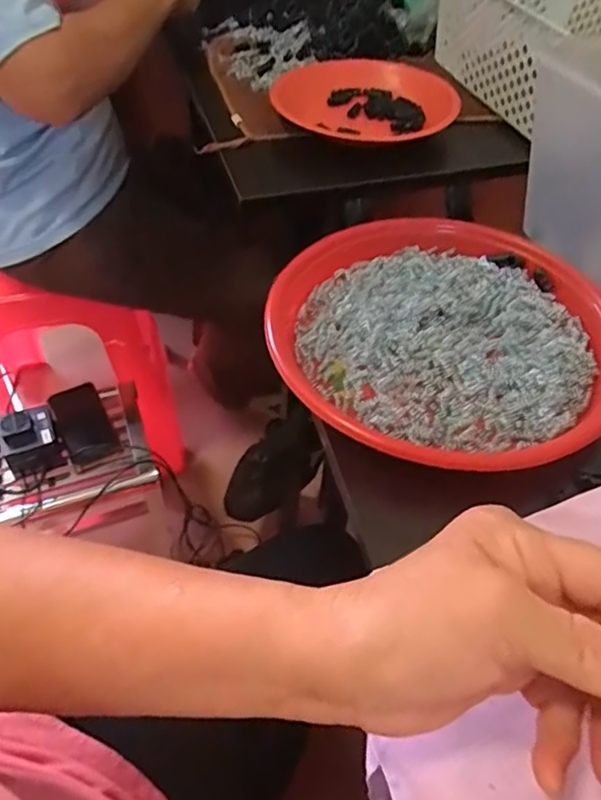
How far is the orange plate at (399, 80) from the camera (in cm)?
66.3
